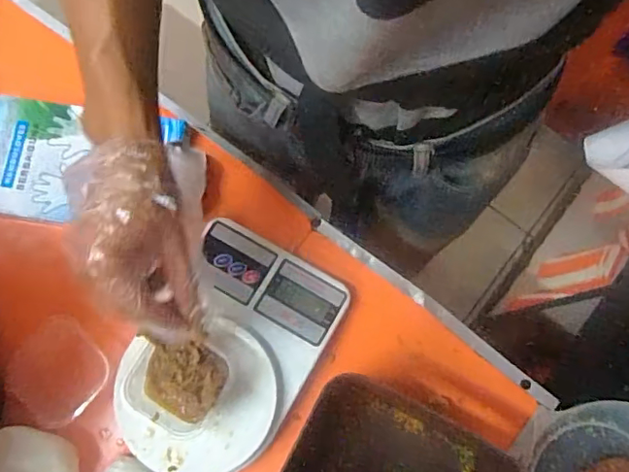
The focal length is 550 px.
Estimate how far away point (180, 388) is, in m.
0.442
